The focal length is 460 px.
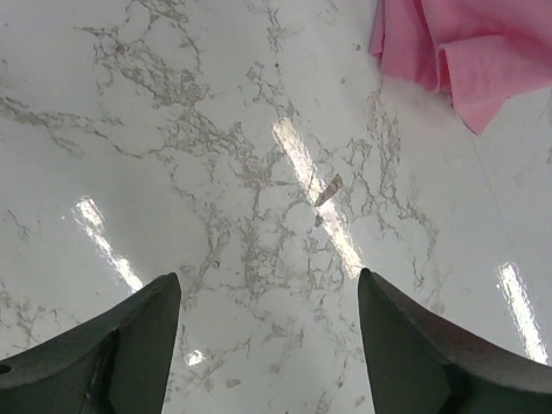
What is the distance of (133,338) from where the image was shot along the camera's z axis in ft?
0.329

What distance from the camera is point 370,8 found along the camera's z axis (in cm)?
29.4

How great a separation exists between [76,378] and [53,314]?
227 mm

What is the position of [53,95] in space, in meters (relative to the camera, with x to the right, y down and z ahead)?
(-0.122, -0.061, 0.251)

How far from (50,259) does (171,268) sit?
70mm

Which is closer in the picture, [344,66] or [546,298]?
[344,66]

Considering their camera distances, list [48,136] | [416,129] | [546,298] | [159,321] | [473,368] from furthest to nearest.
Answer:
[546,298] → [416,129] → [48,136] → [159,321] → [473,368]

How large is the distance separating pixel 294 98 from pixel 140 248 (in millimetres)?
133

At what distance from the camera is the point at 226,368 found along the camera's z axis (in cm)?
31.0

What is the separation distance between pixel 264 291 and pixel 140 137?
12.8cm

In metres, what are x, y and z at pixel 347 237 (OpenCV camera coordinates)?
(0.050, 0.022, 0.319)

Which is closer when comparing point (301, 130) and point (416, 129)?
point (301, 130)

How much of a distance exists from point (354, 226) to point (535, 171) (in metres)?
0.155

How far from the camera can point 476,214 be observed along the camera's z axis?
1.138 feet

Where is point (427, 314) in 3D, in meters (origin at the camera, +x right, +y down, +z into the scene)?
(0.034, 0.024, 0.103)

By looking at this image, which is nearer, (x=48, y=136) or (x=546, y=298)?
(x=48, y=136)

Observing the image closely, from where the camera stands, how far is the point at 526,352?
0.390 metres

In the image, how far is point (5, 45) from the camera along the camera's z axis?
0.787 ft

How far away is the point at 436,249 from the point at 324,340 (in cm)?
10.8

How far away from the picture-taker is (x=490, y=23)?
0.284 m

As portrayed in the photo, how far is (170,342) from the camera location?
0.444 ft

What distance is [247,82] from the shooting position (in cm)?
28.0

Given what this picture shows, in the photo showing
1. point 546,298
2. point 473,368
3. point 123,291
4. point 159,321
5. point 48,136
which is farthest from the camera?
point 546,298
